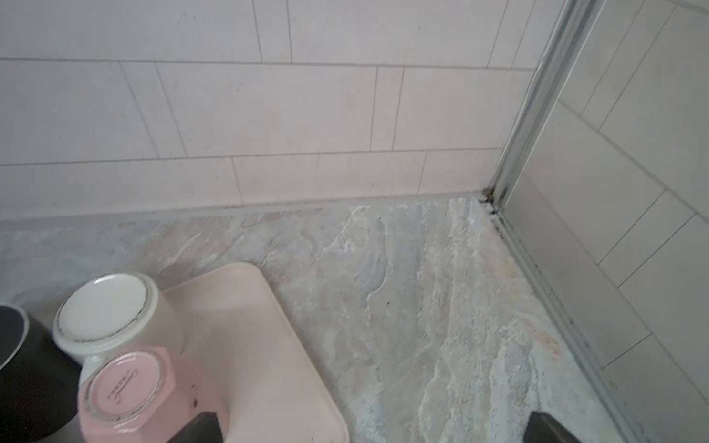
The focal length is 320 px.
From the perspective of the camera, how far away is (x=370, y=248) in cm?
47.7

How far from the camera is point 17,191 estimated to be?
478mm

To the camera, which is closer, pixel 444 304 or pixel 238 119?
pixel 444 304

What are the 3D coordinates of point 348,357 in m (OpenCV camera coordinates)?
(-0.006, 0.149, 0.359)

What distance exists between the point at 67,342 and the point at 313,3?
40.3 centimetres

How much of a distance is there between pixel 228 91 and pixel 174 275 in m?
0.235

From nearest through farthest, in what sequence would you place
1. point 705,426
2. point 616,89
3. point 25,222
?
point 705,426, point 616,89, point 25,222

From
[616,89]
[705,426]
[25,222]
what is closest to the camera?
[705,426]

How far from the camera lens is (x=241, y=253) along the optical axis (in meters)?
0.459

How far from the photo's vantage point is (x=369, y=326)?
15.25 inches

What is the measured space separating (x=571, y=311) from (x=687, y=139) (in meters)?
0.253

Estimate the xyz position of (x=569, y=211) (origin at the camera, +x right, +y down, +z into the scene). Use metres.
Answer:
(0.320, -0.012, 0.460)

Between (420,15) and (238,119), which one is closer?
(420,15)

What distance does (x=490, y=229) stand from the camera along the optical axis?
51.8 cm

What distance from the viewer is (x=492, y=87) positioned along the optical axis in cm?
49.1

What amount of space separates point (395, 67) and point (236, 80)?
210 millimetres

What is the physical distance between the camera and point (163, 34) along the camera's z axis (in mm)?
394

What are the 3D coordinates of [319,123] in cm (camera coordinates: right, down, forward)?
(-5.0, -13.2, 48.8)

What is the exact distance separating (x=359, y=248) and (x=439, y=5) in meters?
0.312

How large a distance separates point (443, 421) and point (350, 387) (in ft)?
0.334

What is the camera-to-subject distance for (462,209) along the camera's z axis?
551mm

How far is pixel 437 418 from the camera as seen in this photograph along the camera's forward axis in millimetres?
316

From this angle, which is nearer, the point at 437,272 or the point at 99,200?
the point at 437,272
